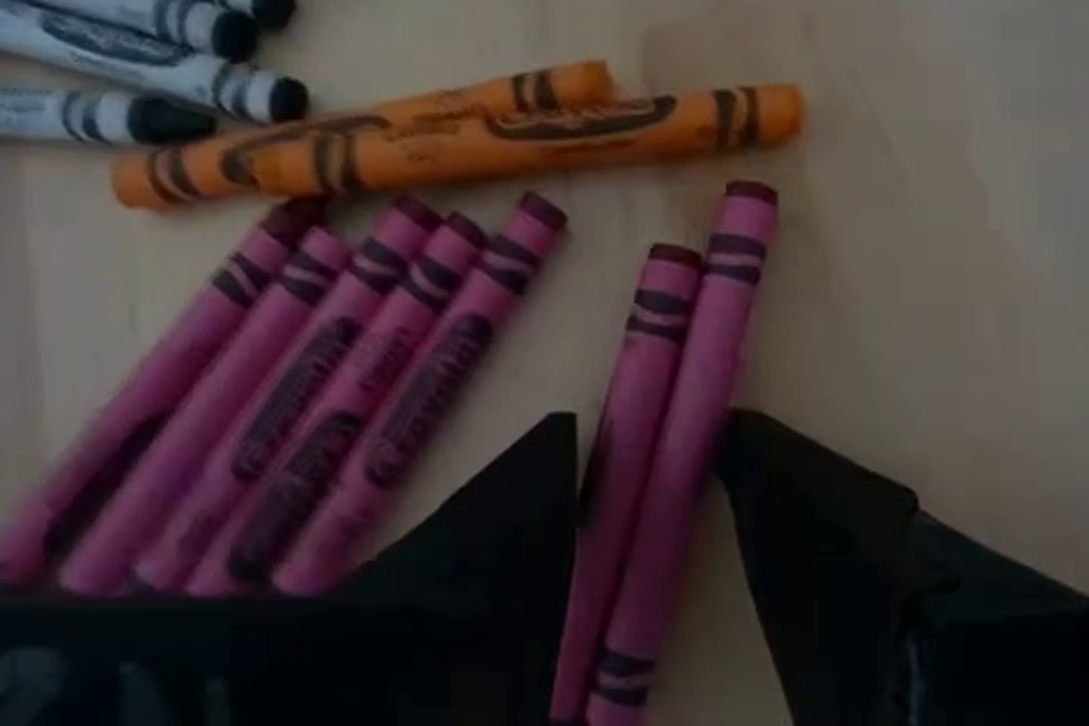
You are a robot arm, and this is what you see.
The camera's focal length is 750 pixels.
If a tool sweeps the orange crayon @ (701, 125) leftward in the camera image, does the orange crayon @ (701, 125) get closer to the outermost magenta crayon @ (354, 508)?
yes
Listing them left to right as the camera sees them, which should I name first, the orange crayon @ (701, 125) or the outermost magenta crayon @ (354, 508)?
the outermost magenta crayon
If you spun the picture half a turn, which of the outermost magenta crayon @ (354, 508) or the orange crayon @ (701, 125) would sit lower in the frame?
the orange crayon
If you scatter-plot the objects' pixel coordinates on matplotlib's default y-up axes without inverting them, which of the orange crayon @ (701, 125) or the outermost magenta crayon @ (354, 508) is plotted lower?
the orange crayon
